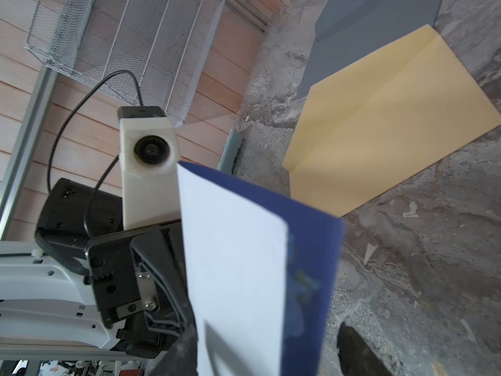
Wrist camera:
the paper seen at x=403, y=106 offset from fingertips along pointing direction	18.7 centimetres
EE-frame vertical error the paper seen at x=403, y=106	up by 6.2 centimetres
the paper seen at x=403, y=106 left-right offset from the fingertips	right by 12.6 centimetres
